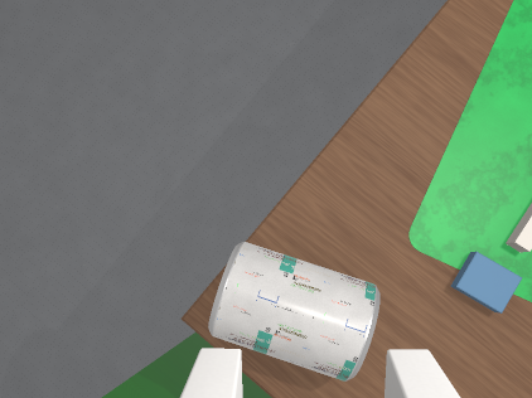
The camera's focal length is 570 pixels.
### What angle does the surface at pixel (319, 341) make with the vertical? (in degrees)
70

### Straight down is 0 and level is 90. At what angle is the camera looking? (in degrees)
7

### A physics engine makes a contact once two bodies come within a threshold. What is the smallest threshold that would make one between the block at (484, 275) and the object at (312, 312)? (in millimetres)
64

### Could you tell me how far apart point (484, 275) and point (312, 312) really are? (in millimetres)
148

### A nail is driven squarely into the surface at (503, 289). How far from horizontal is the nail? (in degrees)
90

